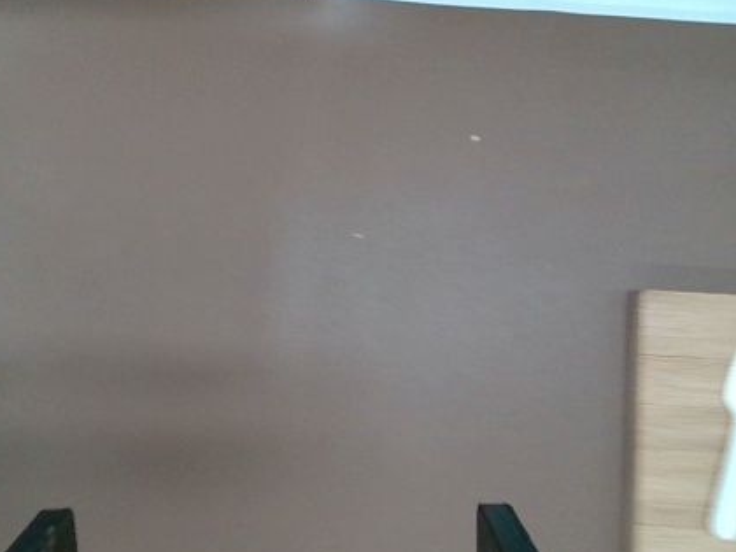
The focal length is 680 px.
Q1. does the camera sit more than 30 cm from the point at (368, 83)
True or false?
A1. True.

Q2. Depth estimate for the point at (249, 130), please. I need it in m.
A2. The point at (249, 130) sits about 0.553 m away.

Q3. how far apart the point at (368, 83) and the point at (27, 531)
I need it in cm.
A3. roughly 48.7 cm

